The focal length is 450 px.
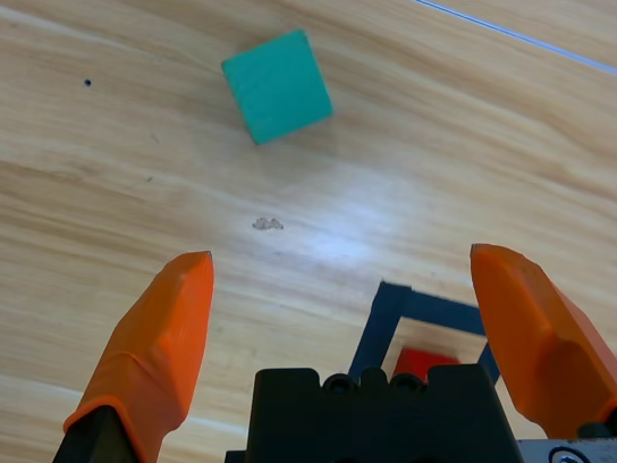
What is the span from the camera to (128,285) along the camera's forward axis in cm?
27.1

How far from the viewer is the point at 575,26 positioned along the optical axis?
237 millimetres

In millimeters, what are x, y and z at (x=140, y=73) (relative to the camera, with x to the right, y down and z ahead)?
(-89, -84, 237)

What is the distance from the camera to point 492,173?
0.26 metres

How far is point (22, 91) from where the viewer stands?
23.7cm

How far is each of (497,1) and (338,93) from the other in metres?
0.10

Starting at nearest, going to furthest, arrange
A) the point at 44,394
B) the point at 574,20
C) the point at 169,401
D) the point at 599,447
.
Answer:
1. the point at 599,447
2. the point at 169,401
3. the point at 574,20
4. the point at 44,394

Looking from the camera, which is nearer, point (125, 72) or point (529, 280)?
point (529, 280)

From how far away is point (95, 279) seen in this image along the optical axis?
0.884ft

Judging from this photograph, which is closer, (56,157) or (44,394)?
(56,157)

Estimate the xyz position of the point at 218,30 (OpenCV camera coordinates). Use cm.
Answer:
(-4.7, -10.4, 23.2)

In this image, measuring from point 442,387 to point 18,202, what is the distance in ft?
0.86

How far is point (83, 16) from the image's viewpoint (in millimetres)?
228

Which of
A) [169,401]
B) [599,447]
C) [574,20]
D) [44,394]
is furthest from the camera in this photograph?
[44,394]

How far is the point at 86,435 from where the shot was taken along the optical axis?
0.07 metres

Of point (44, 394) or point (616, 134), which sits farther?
point (44, 394)

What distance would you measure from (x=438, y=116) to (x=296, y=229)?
103 mm

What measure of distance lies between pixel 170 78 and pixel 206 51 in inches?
0.95

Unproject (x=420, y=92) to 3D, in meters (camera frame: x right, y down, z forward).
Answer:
(0.061, -0.076, 0.244)

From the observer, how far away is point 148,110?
24.3cm

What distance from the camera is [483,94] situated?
24.6 cm

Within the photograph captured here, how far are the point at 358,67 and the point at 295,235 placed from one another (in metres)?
0.10
